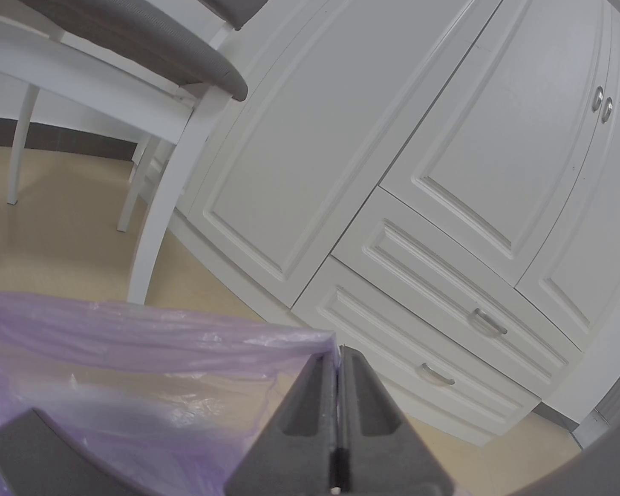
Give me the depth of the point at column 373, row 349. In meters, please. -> 0.499 m.
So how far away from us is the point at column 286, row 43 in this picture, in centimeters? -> It's 44.7 cm away.
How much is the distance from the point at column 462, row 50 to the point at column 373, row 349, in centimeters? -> Estimated: 75.6 cm.
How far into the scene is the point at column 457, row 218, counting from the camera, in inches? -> Its depth is about 15.7 in.
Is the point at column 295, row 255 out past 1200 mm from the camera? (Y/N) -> N
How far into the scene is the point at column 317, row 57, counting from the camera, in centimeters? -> 43.2 cm.
